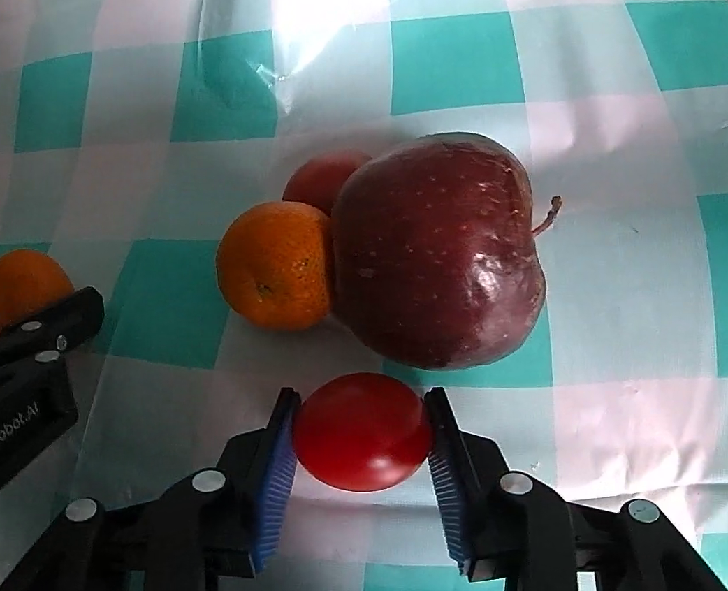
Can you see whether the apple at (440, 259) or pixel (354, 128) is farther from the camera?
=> pixel (354, 128)
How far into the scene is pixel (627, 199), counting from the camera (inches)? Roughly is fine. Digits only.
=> 4
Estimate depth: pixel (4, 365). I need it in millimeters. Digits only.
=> 83
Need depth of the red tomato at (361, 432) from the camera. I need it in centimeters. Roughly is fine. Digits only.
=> 10
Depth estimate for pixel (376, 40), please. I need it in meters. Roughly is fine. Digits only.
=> 0.17
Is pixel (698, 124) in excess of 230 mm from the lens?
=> Nope
